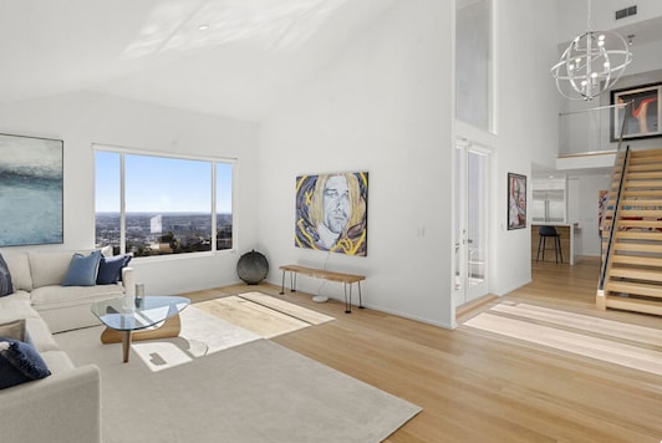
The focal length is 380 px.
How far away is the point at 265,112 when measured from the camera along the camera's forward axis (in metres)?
6.65

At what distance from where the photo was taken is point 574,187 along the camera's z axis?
9.92m

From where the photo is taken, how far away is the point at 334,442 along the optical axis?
7.41 feet

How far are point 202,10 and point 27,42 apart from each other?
4.43 feet

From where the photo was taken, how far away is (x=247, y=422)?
8.04ft

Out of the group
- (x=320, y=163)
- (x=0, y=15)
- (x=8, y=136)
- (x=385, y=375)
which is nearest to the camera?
(x=0, y=15)

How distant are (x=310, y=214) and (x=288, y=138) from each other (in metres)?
1.43

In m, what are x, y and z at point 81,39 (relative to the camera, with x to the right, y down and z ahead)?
(-1.98, -1.44, 2.88)

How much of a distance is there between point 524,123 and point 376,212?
140 inches

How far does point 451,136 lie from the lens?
4.41m

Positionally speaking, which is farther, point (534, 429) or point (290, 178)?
point (290, 178)

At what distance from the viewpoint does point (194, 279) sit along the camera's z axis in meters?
6.12

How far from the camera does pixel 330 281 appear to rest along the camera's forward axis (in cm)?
578

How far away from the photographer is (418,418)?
255 cm

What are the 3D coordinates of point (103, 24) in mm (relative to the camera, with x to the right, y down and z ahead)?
(-1706, -1480, 2735)

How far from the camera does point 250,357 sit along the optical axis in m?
3.49

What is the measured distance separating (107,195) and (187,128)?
1.60m

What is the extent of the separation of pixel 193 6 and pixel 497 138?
15.0 ft

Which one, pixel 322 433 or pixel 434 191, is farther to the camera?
pixel 434 191

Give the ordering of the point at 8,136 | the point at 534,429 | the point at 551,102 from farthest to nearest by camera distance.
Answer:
the point at 551,102, the point at 8,136, the point at 534,429

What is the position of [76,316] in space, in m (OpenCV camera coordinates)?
(-2.85, 1.06, 4.11)

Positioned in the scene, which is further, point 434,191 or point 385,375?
point 434,191

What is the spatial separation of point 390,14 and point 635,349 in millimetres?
4757
